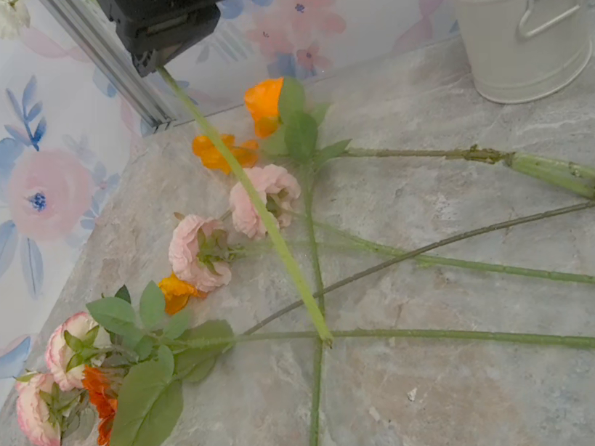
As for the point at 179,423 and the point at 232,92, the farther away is the point at 232,92.
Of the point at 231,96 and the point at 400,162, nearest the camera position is the point at 400,162.
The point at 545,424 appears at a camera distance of 0.309 metres.
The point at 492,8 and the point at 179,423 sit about 0.415 metres from each other.
